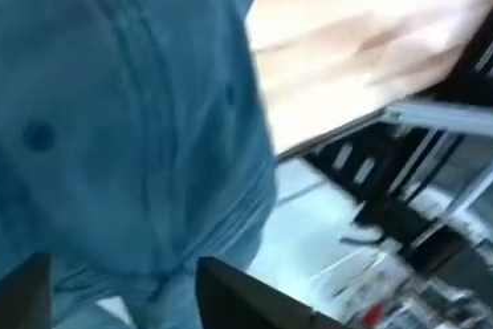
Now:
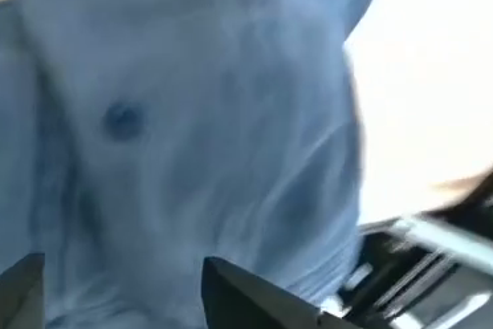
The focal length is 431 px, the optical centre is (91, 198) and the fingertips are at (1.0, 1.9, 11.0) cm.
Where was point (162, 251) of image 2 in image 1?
[102, 224]
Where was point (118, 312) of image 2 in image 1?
[99, 272]
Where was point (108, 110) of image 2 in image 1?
[23, 131]
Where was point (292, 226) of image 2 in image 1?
[206, 174]
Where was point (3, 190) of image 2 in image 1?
out of view
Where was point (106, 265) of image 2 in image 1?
[67, 242]
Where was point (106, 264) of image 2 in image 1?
[66, 241]
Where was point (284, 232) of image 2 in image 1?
[202, 181]
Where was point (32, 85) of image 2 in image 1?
out of view
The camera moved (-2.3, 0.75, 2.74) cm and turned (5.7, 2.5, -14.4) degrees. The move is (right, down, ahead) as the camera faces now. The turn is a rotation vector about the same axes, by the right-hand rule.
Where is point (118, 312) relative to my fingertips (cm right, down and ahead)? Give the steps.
Same point in image 1: (99, 272)
Lens distortion: small
Without the rotation = (99, 272) rotated by (-5.7, -2.5, 14.4) degrees = (56, 314)
Shift in x = 56 - 118 = -62 px
Pixels from centre = 56 - 91 = -35 px
Depth = (focal length * move right - pixels from centre * move ahead) / shift = (431 * (-2.3) - (-35) * 2.74) / (-62) = (-991.3 - (-95.9)) / (-62) = -895.4 / (-62) = 14.4 cm
Right of the camera = (x - centre x) * depth / focal length = (118 - 91) * 14.4 / 431 = 0.9 cm
Down from the camera = (y - centre y) * depth / focal length = (312 - 198) * 14.4 / 431 = 3.8 cm
From the fingertips = (right, down, depth) - fingertips = (0.9, 3.8, 14.4) - (1.0, 1.9, 11.0) = (-0.1, 1.9, 3.4) cm
Is that point where the fingertips would close? no
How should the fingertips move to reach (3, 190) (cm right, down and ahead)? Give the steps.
Same point in image 1: out of view, so can't triangulate
Estimated depth ≈ 13.2 cm
Right of the camera = (x - centre x) * depth / focal length = (3 - 91) * 13.2 / 431 = -2.7 cm
Down from the camera = (y - centre y) * depth / focal length = (190 - 198) * 13.2 / 431 = -0.2 cm
From the fingertips = (right, down, depth) - fingertips = (-2.7, -0.2, 13.2) - (1.0, 1.9, 11.0) = (-3.7, -2.1, 2.2) cm
Is that point where the fingertips would close? no
